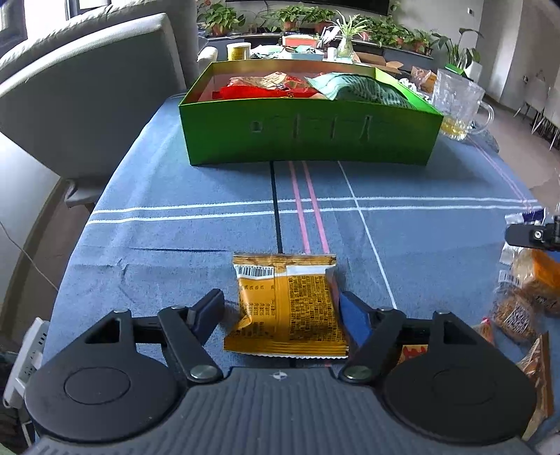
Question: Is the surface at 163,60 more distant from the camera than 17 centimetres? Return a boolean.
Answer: true

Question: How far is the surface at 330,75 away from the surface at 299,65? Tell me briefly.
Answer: Best guess: 14.3 centimetres.

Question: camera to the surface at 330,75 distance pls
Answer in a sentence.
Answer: The depth is 24.5 centimetres.

